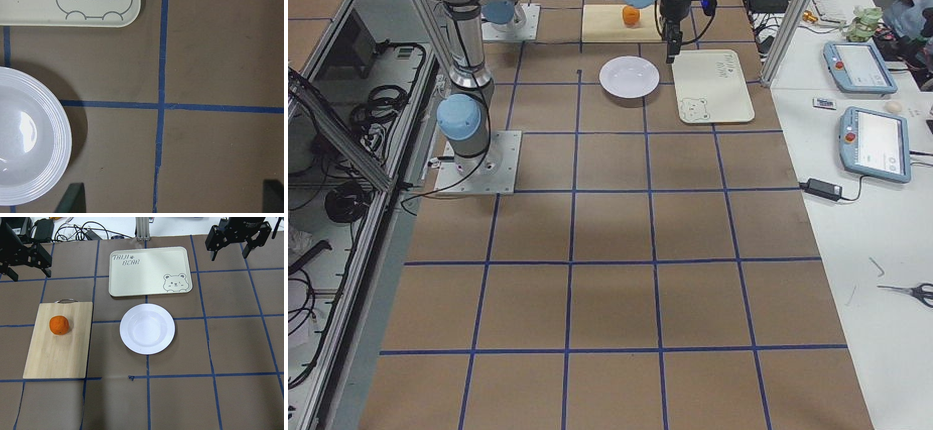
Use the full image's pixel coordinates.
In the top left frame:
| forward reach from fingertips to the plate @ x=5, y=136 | 12.3 in. |
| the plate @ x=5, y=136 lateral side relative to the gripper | Left. |
